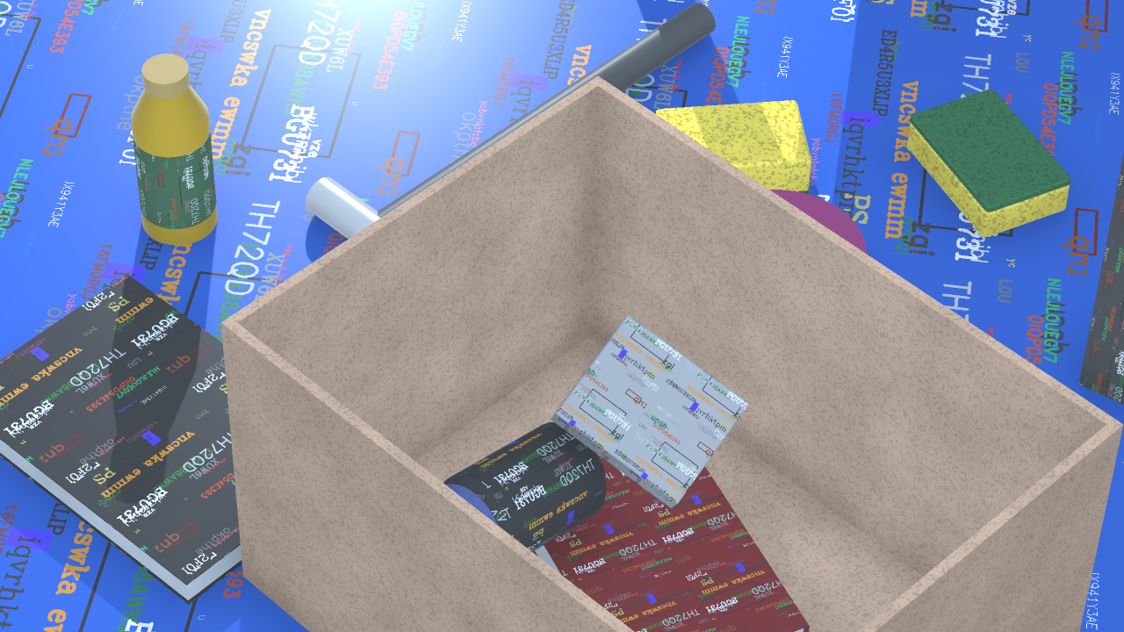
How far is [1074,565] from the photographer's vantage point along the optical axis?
1773 mm

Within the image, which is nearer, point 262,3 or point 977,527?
point 977,527

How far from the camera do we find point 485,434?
78.45 inches

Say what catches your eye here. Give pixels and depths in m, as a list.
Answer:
- box (650, 412): 1.857 m
- jar (536, 485): 1.842 m

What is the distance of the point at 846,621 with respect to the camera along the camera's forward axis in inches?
74.43

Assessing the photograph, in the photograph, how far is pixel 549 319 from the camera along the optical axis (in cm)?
200.4

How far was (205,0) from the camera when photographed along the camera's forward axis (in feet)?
7.519

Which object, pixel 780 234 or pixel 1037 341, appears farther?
pixel 1037 341

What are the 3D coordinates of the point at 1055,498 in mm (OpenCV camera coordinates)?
(266, 98, 1695)

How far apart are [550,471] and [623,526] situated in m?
0.080

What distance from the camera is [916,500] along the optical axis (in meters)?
1.880

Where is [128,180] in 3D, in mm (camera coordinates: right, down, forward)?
(-297, -93, 2156)

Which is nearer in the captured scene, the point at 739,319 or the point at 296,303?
the point at 296,303

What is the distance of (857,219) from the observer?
2141 millimetres

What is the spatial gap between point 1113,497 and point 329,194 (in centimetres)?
55.6

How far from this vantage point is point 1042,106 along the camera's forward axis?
2224mm

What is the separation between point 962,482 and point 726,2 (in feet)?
1.897

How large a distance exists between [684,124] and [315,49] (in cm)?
28.6
